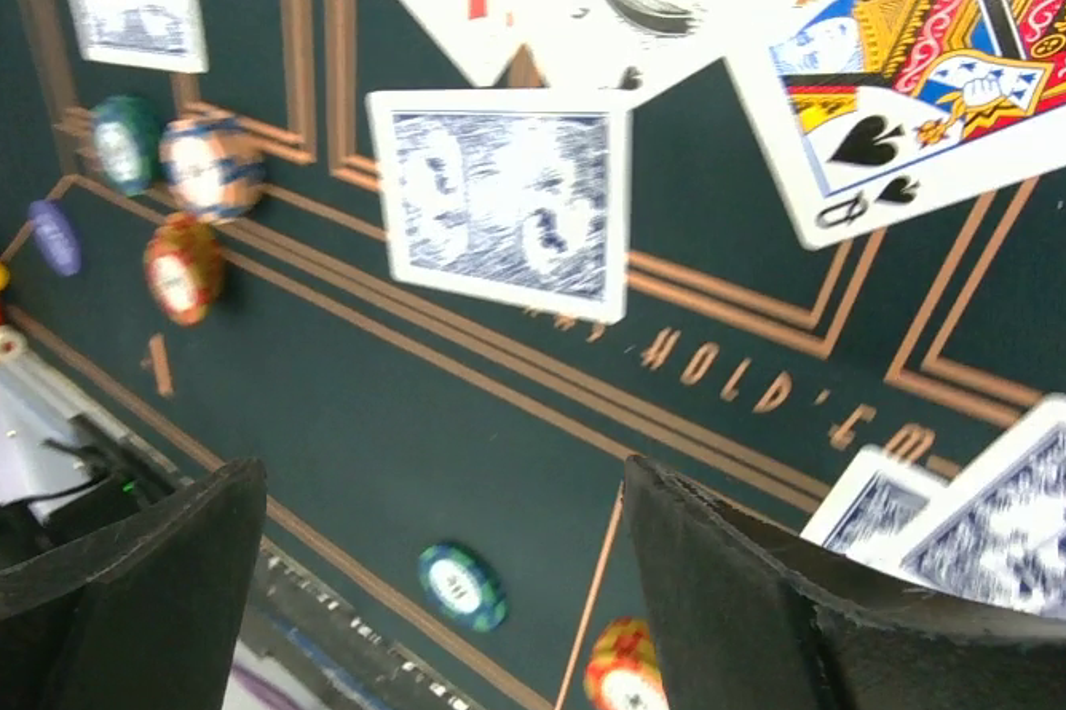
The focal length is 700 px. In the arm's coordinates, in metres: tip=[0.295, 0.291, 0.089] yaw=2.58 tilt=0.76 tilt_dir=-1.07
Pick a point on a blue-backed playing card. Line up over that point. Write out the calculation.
Blue-backed playing card: pixel (1002, 546)
Where the gripper would land: (622, 376)
Error right in the picture ≈ 0.098 m
Error up in the picture ≈ -0.014 m
Picture right, in the arm's axes = (cos(yaw), sin(yaw)) = (cos(2.58), sin(2.58)) = (-0.846, 0.533)
Picture up, in the arm's axes = (-sin(yaw), cos(yaw)) = (-0.533, -0.846)
Move = error right * picture right + error up * picture up = 0.098 * (-0.846, 0.533) + (-0.014) * (-0.533, -0.846) = (-0.075, 0.064) m
New position = tip + move = (0.295, 0.291) + (-0.075, 0.064) = (0.220, 0.355) m
Length of the move = sqrt((-0.075)^2 + 0.064^2) = 0.099 m
Lined up before the move (within 0.02 m)? 0.099 >= 0.02, so no
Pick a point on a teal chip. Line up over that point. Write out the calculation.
Teal chip: pixel (125, 117)
Where the gripper would land: (622, 376)
Error right in the picture ≈ -0.236 m
Error up in the picture ≈ 0.061 m
Picture right, in the arm's axes = (cos(yaw), sin(yaw)) = (cos(2.58), sin(2.58)) = (-0.846, 0.533)
Picture up, in the arm's axes = (-sin(yaw), cos(yaw)) = (-0.533, -0.846)
Move = error right * picture right + error up * picture up = -0.236 * (-0.846, 0.533) + 0.061 * (-0.533, -0.846) = (0.167, -0.177) m
New position = tip + move = (0.295, 0.291) + (0.167, -0.177) = (0.462, 0.114) m
Length of the move = sqrt(0.167^2 + (-0.177)^2) = 0.243 m
Lined up before the move (within 0.02 m)? 0.243 >= 0.02, so no
